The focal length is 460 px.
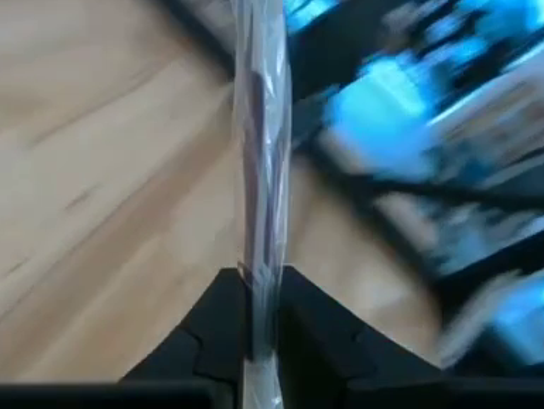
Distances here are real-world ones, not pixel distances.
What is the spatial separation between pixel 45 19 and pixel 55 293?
27.8cm

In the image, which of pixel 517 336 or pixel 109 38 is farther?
pixel 517 336

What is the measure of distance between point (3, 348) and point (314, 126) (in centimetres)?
47.4

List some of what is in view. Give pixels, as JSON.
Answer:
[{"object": "clear wrapper", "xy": [257, 116]}]

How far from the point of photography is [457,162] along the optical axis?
245.9 cm

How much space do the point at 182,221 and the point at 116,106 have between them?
0.416 ft

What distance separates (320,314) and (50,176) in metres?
0.30

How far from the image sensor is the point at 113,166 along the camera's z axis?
1.215 feet

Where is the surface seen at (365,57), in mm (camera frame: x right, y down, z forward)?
(106, -171, 547)

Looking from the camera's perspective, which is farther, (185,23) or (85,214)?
(185,23)

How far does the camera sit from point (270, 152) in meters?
0.09

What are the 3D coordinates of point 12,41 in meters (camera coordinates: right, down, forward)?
(-0.220, -0.138, 0.363)

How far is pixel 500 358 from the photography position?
702mm

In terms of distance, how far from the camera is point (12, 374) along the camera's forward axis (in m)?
0.23

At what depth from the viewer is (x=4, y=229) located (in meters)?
0.27

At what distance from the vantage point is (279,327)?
87mm

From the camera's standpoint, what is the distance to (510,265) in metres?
0.63
